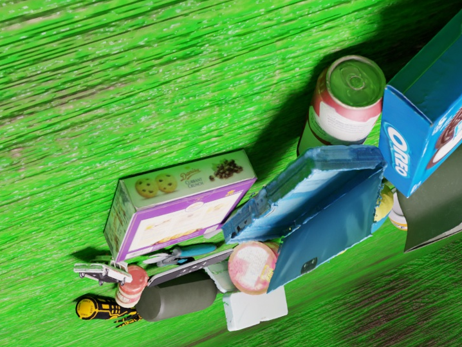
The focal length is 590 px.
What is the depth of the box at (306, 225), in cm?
64.4
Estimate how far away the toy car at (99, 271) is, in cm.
76.0
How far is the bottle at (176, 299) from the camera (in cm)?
105.7
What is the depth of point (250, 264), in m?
1.04
